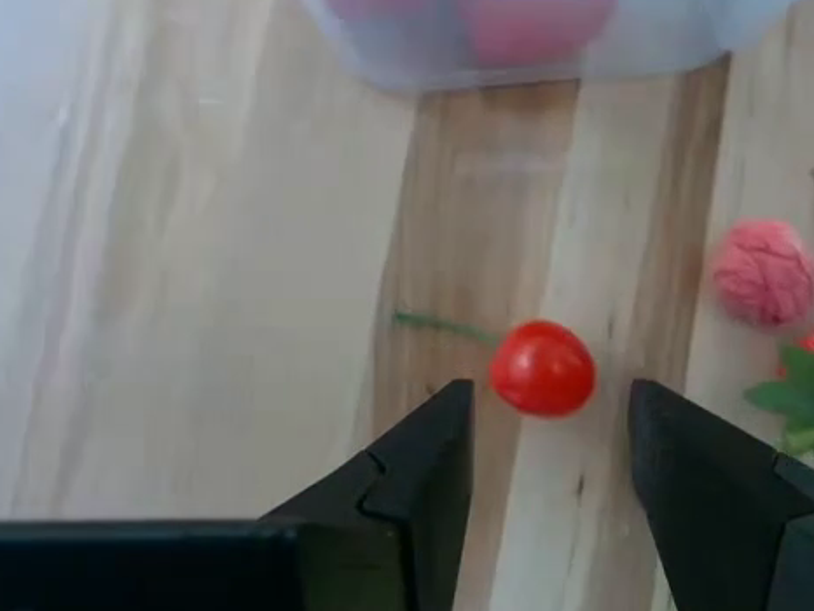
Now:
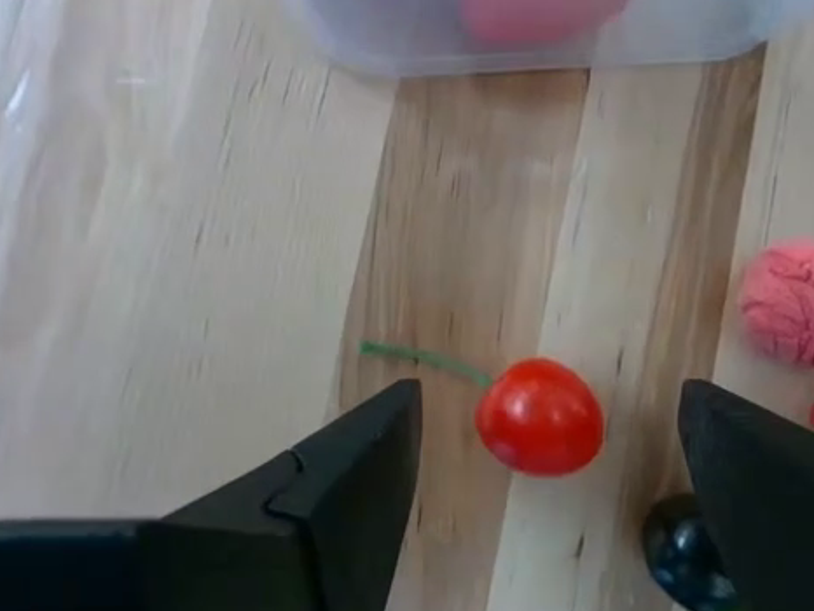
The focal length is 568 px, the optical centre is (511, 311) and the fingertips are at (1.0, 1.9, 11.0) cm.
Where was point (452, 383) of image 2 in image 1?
[469, 346]
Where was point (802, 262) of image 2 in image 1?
[762, 236]
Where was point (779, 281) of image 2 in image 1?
[743, 253]
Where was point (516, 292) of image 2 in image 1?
[520, 269]
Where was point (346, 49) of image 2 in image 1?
[377, 71]
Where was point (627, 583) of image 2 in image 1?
[624, 512]
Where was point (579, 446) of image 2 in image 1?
[575, 391]
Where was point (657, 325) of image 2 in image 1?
[643, 294]
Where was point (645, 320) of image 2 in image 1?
[632, 290]
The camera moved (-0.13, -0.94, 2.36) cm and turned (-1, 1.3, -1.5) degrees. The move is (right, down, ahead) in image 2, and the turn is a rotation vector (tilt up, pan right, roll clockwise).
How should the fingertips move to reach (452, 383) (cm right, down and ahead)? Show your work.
Match in image 1: (469, 346)
Lens distortion: small
Corrected for the turn = (469, 346) rotated by (1, -1.3, 1.5) degrees = (455, 335)
Parallax in y = 335 - 383 = -48 px
Pixels from centre = 335 - 311 = 24 px
Depth = (focal length * move down - pixels from centre * move ahead) / parallax = (568 * (-0.94) - 24 * 2.36) / (-48) = (-533.92 - 56.64) / (-48) = -590.56 / (-48) = 12.3 cm
Right of the camera = (x - centre x) * depth / focal length = (452 - 511) * 12.3 / 568 = -1.3 cm
Down from the camera = (y - centre y) * depth / focal length = (383 - 311) * 12.3 / 568 = 1.6 cm
Offset = (right, down, depth) - fingertips = (-1.3, 1.6, 12.3) - (1.0, 1.9, 11.0) = (-2.3, -0.3, 1.3) cm
Between the fingers? maybe
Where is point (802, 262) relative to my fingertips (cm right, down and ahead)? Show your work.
Match in image 1: (762, 236)
Lens distortion: small
Corrected for the turn = (762, 236) rotated by (1, -1.3, 1.5) degrees = (749, 233)
Parallax in x = 749 - 802 = -53 px
Pixels from centre = 749 - 511 = 238 px
Depth = (focal length * move right - pixels from centre * move ahead) / parallax = (568 * (-0.13) - 238 * 2.36) / (-53) = (-73.84 - 561.68) / (-53) = -635.52 / (-53) = 12.0 cm
Right of the camera = (x - centre x) * depth / focal length = (802 - 511) * 12.0 / 568 = 6.1 cm
Down from the camera = (y - centre y) * depth / focal length = (262 - 311) * 12.0 / 568 = -1.0 cm
Offset = (right, down, depth) - fingertips = (6.1, -1.0, 12.0) - (1.0, 1.9, 11.0) = (5.1, -2.9, 1.0) cm
Between the fingers? no
